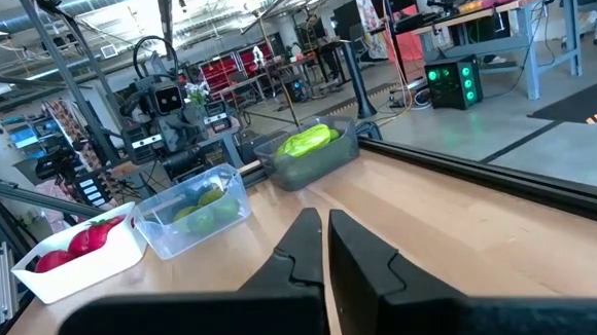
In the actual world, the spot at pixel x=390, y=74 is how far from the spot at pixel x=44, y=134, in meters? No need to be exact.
5.05 meters

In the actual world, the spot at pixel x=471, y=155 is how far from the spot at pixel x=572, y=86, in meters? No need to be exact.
1.28 meters

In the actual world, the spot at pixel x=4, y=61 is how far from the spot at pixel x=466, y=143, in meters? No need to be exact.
5.36 meters

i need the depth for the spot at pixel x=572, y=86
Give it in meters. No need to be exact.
2.74 meters

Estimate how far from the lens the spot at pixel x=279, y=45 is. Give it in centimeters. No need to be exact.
513 centimeters

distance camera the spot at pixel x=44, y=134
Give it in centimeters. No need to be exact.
444 centimeters

